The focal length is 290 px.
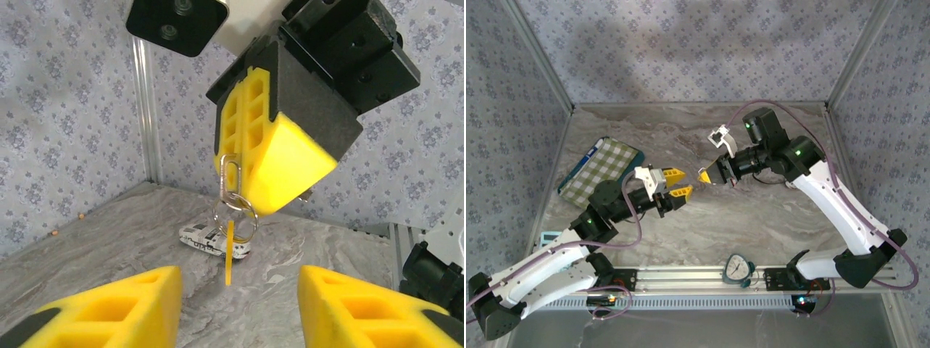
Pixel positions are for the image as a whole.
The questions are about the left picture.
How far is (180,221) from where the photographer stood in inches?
28.11

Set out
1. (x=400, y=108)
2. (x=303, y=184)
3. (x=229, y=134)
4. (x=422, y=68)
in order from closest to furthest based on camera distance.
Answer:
(x=303, y=184) → (x=229, y=134) → (x=422, y=68) → (x=400, y=108)

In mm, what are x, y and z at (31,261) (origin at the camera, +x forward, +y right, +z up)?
(572, -415, -177)

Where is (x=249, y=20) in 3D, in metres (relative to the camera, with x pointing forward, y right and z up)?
(0.154, 0.007, 0.084)

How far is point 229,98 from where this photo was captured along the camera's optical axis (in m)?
0.147

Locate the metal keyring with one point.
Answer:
[233,196]

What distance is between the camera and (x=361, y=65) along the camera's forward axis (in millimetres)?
135

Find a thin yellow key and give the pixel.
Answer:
(231, 254)

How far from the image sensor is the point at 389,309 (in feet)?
0.215

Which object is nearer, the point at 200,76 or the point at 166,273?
the point at 166,273

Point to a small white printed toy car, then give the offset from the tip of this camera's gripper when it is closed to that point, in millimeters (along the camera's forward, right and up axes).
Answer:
(213, 239), offset (489, -46, -98)

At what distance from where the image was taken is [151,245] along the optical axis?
0.624m

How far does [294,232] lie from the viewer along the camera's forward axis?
2.202 feet

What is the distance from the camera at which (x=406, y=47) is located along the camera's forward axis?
1.893 feet

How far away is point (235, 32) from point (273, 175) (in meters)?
0.096

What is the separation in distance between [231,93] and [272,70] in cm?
3.2

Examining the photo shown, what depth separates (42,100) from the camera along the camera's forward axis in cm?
61.5

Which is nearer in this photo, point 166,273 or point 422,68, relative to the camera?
point 166,273

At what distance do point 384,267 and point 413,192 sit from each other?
21.4 cm

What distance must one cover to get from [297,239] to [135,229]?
38.1 cm
